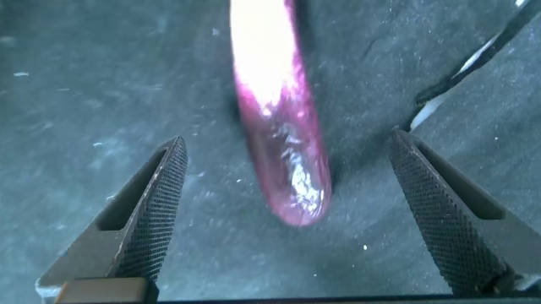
**Depth to the spot at (215, 53), please. Use millimetres. Roughly is fine. Spell it out.**
one hundred forty-seven millimetres

**Roughly how far is the spot at (520, 270) from the spot at (215, 53) in the actual scene, in millimetres? Roughly is fine. Spell it out.**
one hundred forty-four millimetres

**depth check: the spot at (168, 183) beyond the spot at (520, 270)? (yes/no)**
yes

**i need the depth for the spot at (97, 66)
Use millimetres. Roughly is fine. Spell it out.**
one hundred forty-seven millimetres

**From the camera's point of view, which is nearer: the spot at (410, 100) or the spot at (177, 45)?**
the spot at (177, 45)

**From this vantage point, how far off is the spot at (396, 24), in millimetres? Roughly is fine. Spell it out.**
one hundred forty-three millimetres

